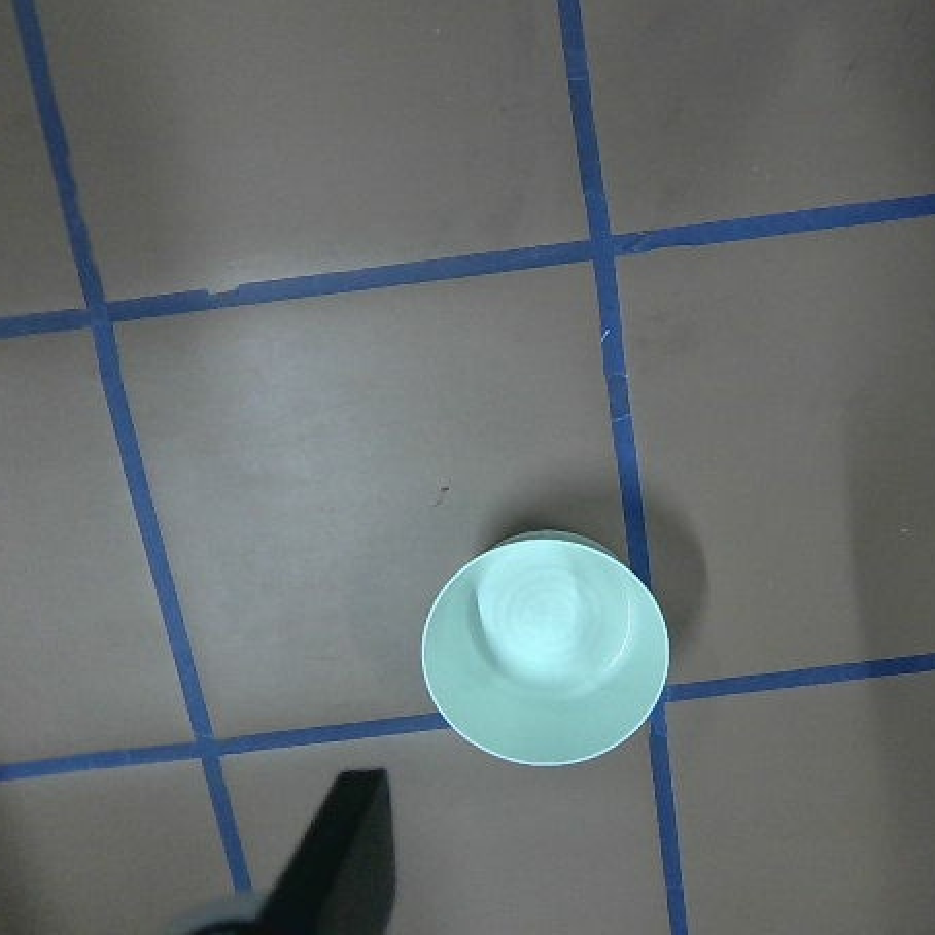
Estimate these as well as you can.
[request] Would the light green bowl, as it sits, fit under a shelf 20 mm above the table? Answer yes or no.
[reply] No
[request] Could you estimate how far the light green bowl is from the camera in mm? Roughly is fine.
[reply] 505 mm
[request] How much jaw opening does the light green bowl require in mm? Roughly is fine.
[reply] 117 mm
